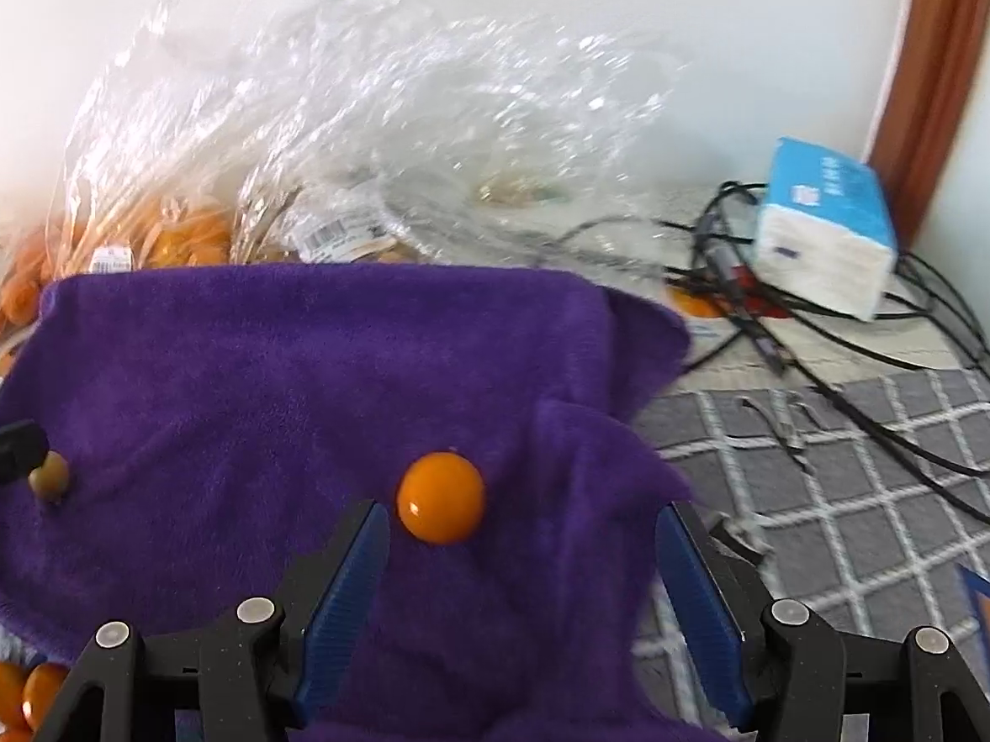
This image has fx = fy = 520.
<question>Grasp planning: width of the orange fruit?</question>
<answer>0.032 metres</answer>
<question>Of the two, the orange fruit and the grey checked cloth, which one is farther back?</question>
<answer>The grey checked cloth</answer>
